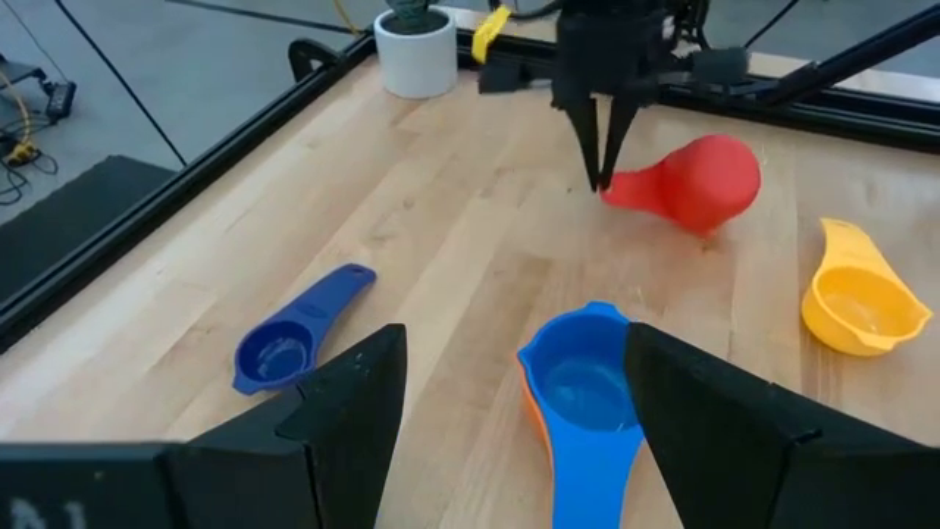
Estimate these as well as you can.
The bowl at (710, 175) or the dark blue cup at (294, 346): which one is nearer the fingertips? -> the dark blue cup
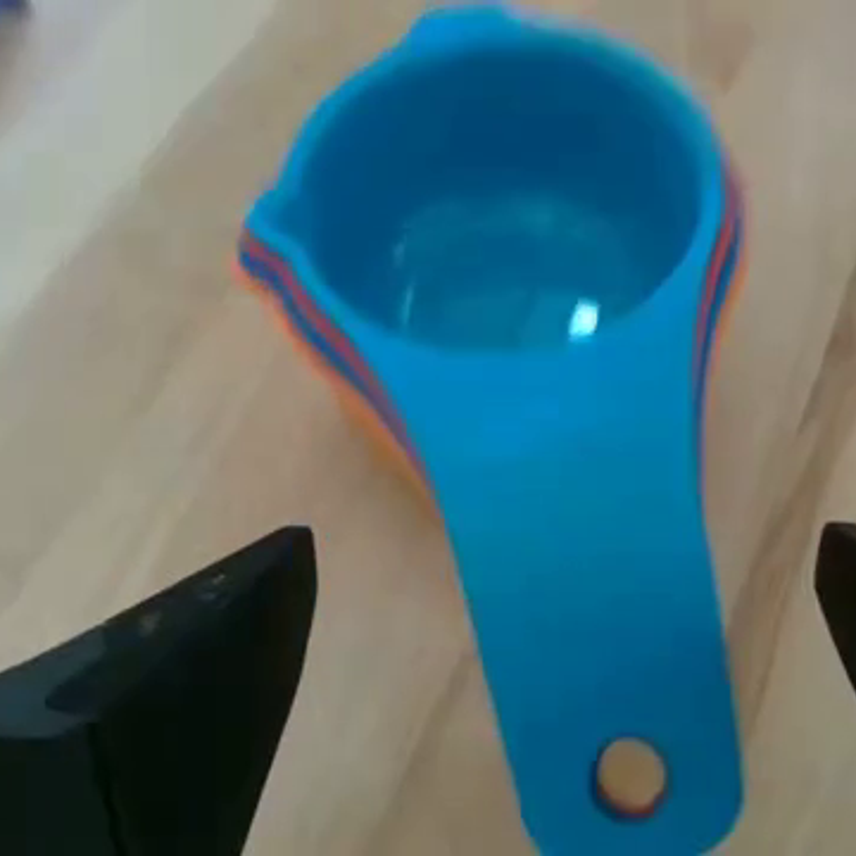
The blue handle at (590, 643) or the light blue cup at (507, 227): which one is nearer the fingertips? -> the blue handle
